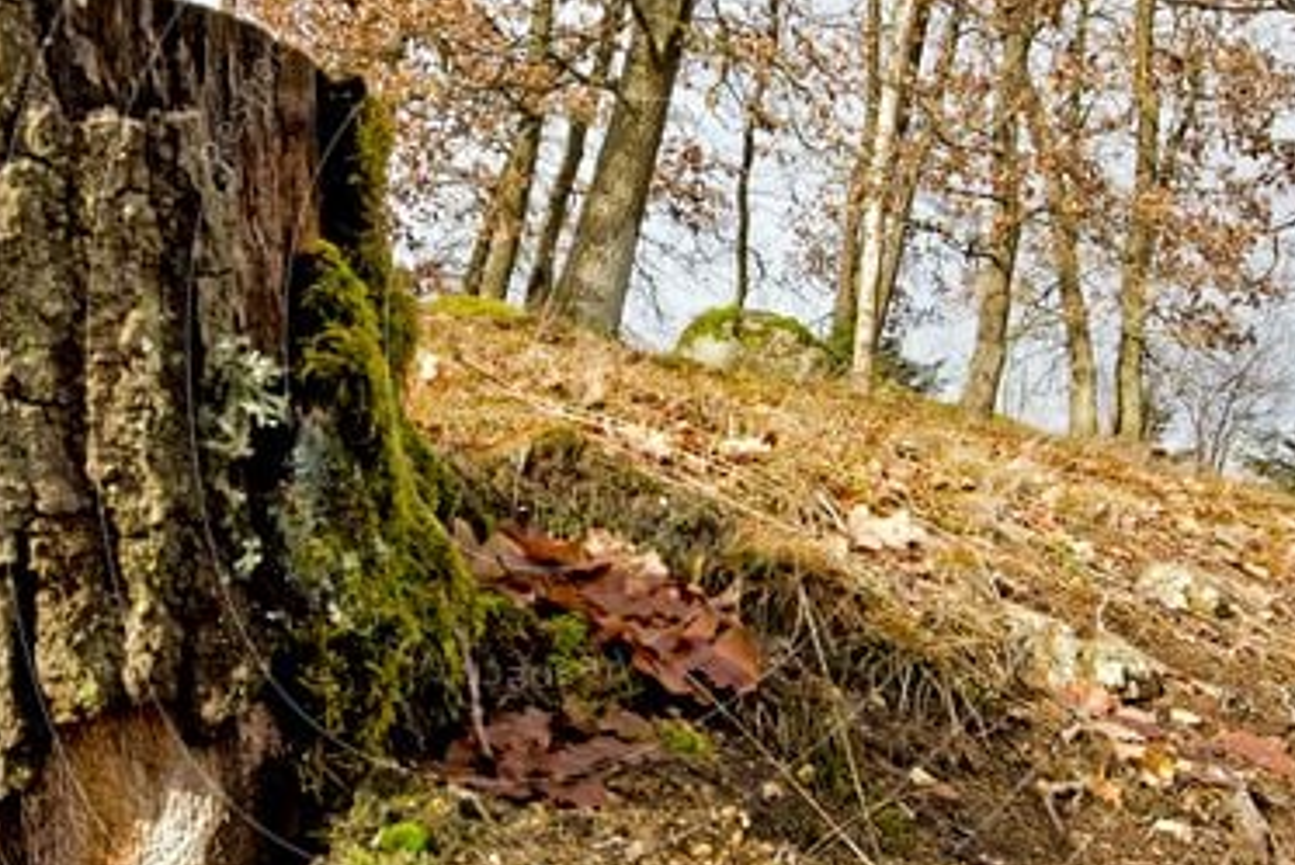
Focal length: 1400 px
Query: Is the separation between the surface at (189, 759) and the camera under 77 cm?
Result: Yes
Query: In this picture, how far from the camera is the fallen leaf on ground located at (550, 755)? Roughly is fine.
Result: 63 cm
Query: How do the surface at (57, 349) and the green moss on stump located at (362, 529) compare, which is closer to the camera?
Result: The surface at (57, 349)
